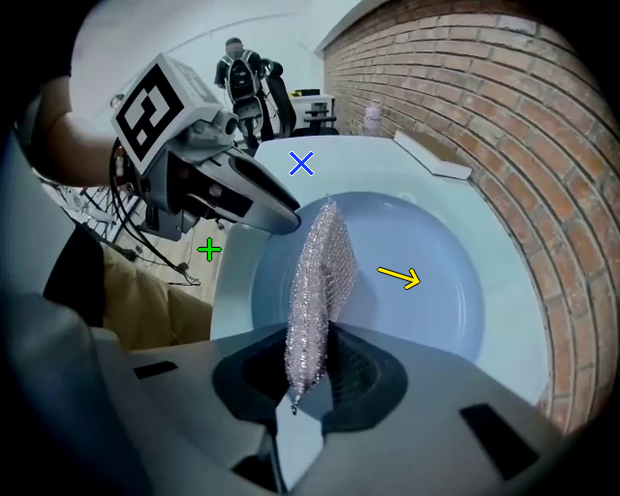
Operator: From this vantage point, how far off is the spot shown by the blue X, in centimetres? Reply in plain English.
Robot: Looks like 30.3cm.
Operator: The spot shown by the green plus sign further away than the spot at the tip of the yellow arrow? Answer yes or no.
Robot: Yes
